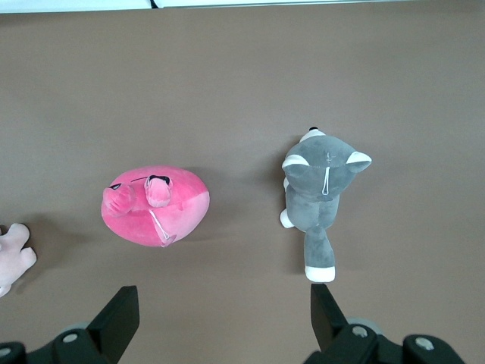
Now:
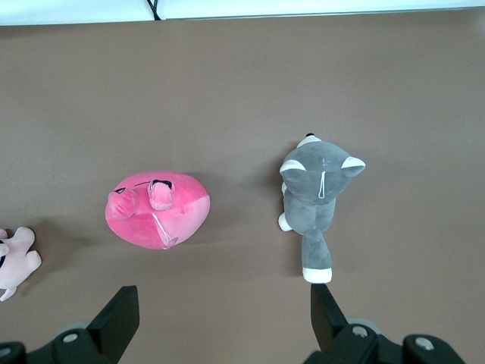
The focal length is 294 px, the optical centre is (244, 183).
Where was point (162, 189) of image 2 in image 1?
[159, 185]
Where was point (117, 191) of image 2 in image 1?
[112, 187]
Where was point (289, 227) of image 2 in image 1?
[291, 224]
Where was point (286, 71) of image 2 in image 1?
[289, 62]
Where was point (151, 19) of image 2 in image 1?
[148, 7]
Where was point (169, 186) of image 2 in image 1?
[166, 182]
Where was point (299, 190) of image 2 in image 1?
[302, 186]
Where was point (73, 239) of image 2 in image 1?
[69, 235]
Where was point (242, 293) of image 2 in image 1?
[243, 291]
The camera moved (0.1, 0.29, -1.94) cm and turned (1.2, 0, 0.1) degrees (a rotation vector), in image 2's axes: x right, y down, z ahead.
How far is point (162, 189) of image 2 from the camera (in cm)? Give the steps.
Match in image 1: (159, 185)
Lens distortion: small
Corrected for the turn = (159, 185) rotated by (-1.2, 0, -0.1) degrees = (159, 191)
Disparity in x = 159 - 162 = -3 px, too small to triangulate
Estimated depth ≈ 44.3 cm
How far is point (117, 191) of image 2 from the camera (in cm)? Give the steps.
Match in image 1: (112, 187)
Lens distortion: small
Corrected for the turn = (112, 187) rotated by (-1.2, 0, -0.1) degrees = (112, 193)
Disparity in x = 112 - 117 = -5 px, too small to triangulate
Estimated depth ≈ 44.9 cm
